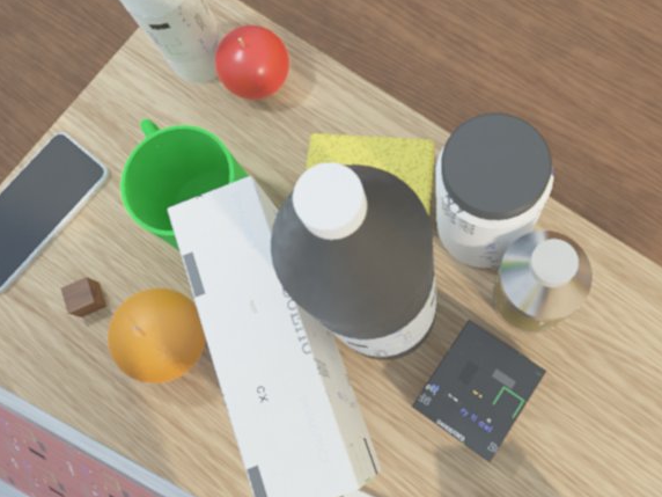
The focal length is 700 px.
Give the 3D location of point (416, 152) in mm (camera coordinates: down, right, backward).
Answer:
(-82, 72, -586)

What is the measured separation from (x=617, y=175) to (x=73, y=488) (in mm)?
1294

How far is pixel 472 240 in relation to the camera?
50.7 cm

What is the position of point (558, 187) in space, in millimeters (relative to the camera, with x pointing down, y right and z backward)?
(-133, 493, -1481)

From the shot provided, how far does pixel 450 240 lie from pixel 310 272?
0.767 feet

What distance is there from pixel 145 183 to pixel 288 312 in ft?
0.698

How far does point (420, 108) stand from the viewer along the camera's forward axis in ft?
5.158

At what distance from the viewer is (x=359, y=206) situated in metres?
0.295

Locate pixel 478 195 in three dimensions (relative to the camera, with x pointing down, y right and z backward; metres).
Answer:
(-0.035, 0.097, -0.451)

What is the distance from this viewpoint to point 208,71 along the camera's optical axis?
2.167ft

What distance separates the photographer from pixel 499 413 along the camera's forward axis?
1.761 ft

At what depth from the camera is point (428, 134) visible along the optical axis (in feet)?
2.059

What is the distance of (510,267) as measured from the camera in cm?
48.8

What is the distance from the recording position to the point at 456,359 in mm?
551

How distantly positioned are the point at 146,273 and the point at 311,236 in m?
0.354

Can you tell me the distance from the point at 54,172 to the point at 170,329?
22.3 cm

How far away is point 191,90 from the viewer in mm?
675
